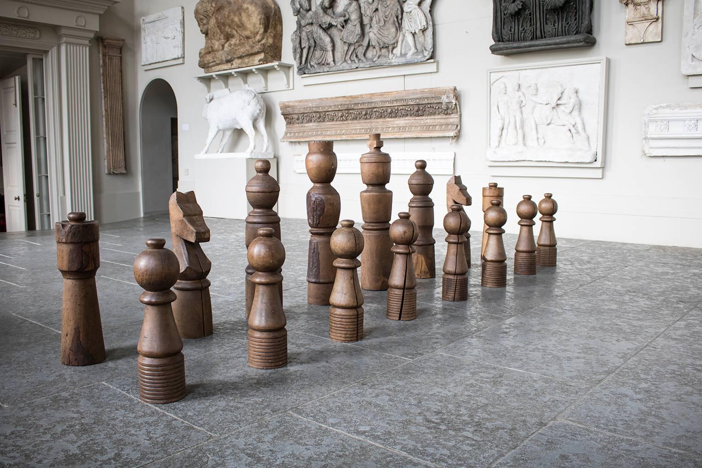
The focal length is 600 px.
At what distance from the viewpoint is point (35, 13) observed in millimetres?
8594

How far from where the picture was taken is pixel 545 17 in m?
6.07

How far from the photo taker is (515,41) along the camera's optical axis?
6273mm

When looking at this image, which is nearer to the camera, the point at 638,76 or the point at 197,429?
the point at 197,429

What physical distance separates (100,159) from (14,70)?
247 centimetres

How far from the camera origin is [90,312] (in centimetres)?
209

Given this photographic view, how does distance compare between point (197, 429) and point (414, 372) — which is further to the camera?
point (414, 372)

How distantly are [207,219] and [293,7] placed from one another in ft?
10.4

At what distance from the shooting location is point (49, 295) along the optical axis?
323cm

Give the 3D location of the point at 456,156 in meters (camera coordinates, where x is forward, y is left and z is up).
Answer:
(7.09, -1.25, 0.92)

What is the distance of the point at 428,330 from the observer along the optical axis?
8.08 ft

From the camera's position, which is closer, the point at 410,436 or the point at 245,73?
the point at 410,436

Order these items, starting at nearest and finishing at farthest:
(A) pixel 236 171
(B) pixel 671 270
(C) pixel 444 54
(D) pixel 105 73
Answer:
(B) pixel 671 270 → (C) pixel 444 54 → (A) pixel 236 171 → (D) pixel 105 73

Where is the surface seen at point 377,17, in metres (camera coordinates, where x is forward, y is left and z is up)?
(7.49, -0.33, 2.72)

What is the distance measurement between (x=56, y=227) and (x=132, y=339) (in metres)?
0.57

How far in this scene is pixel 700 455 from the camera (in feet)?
4.57

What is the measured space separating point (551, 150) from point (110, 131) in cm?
737

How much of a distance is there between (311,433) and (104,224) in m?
8.14

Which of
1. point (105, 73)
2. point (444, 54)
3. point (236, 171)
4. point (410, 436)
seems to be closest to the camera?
point (410, 436)

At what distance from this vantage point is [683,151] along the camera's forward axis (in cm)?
557

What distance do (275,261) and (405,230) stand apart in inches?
30.9

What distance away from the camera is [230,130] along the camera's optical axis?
9031mm

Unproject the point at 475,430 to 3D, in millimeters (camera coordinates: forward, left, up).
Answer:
(1527, -318, -502)
